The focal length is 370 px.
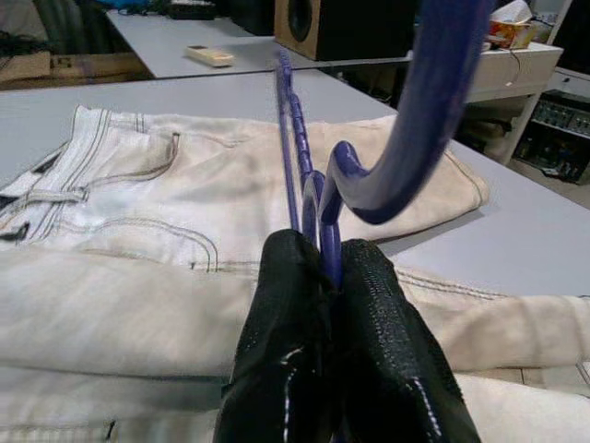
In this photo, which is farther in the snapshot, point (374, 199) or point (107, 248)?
point (107, 248)

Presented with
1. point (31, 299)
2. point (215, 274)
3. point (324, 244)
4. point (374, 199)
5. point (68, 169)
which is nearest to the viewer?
point (374, 199)

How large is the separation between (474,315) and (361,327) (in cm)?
18.2

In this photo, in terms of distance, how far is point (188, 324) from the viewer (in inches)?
7.17

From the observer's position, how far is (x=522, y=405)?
0.169 meters

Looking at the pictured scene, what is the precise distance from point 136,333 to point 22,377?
7.2 centimetres

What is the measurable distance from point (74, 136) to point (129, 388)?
30.0cm

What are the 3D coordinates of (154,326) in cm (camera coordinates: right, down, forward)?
(-6.6, 5.0, 17.9)

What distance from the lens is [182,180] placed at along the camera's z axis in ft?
1.138

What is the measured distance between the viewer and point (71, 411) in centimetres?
18.5

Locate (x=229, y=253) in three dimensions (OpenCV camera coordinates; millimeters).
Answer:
(-48, 24, 281)

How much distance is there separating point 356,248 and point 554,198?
429 millimetres

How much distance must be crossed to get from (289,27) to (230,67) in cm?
22.8

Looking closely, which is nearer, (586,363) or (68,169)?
(586,363)

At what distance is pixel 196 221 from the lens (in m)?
0.300

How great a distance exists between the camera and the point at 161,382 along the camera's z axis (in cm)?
19.3

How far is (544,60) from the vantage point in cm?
109.0

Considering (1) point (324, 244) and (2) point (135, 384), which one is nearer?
(1) point (324, 244)

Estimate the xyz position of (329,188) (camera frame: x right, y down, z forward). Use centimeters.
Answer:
(0.8, -0.7, 8.1)

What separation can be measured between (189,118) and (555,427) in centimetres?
42.7

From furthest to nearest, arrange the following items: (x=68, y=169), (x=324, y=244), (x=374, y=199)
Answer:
(x=68, y=169) → (x=324, y=244) → (x=374, y=199)

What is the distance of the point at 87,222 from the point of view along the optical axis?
0.293 m

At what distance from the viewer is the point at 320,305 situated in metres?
0.069
